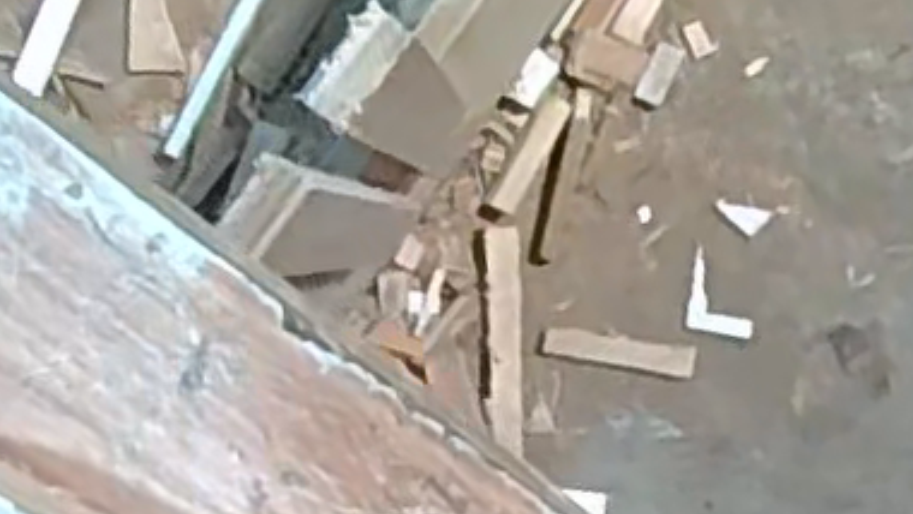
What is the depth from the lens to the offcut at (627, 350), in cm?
97.1
